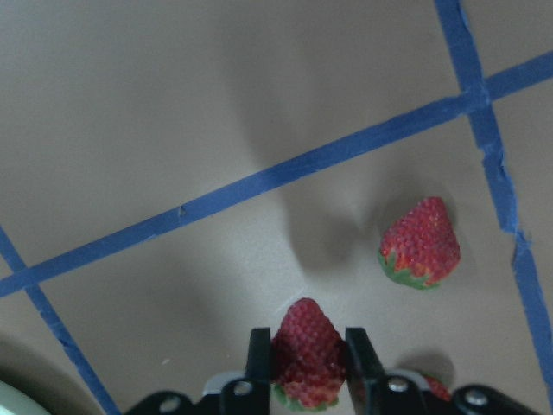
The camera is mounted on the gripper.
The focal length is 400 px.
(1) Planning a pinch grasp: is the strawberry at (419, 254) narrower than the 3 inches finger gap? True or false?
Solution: True.
